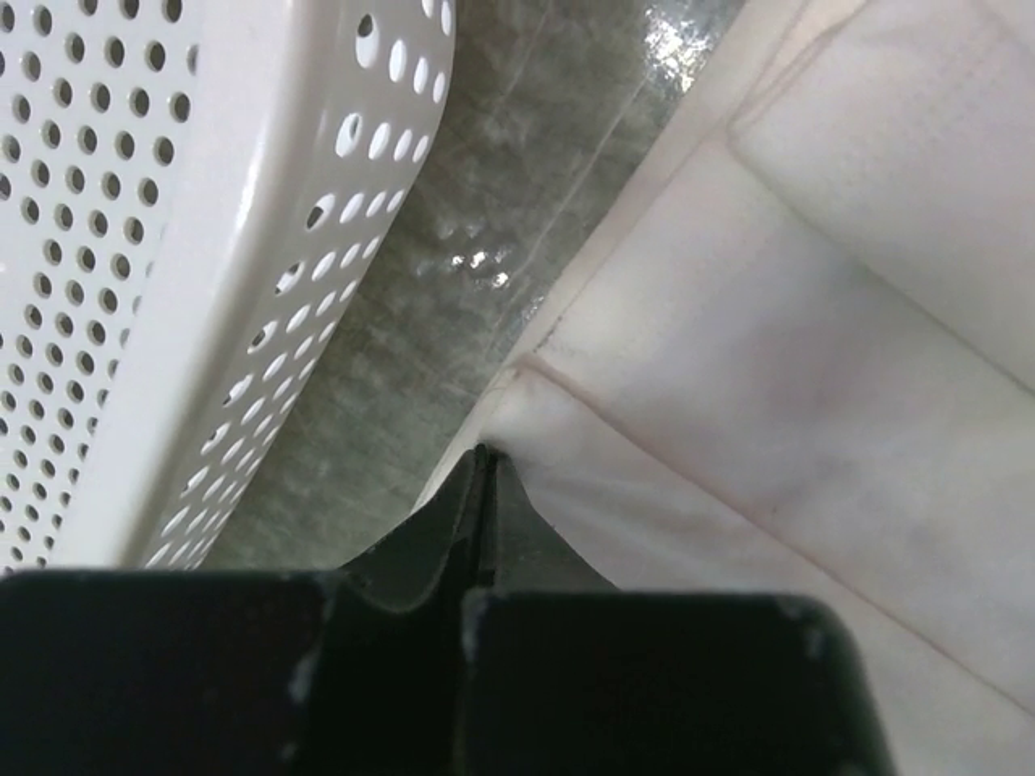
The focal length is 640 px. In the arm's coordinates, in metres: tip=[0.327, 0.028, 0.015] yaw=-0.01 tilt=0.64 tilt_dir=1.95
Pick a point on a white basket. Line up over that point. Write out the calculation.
White basket: at (196, 219)
Going straight down, the gripper lands at: (496, 459)
Error right in the picture ≈ -0.019 m
Error up in the picture ≈ 0.058 m
Picture right, in the arm's axes = (cos(yaw), sin(yaw)) = (cos(-0.01), sin(-0.01)) = (1.000, -0.010)
Picture up, in the arm's axes = (-sin(yaw), cos(yaw)) = (0.010, 1.000)
Move = error right × picture right + error up × picture up = -0.019 × (1.000, -0.010) + 0.058 × (0.010, 1.000) = (-0.018, 0.058) m
New position = tip + move = (0.327, 0.028) + (-0.018, 0.058) = (0.309, 0.086) m
Distance to move = √((-0.018)² + 0.058²) = 0.061 m
Already lined up (within 0.02 m)? 0.061 ≥ 0.02, so no
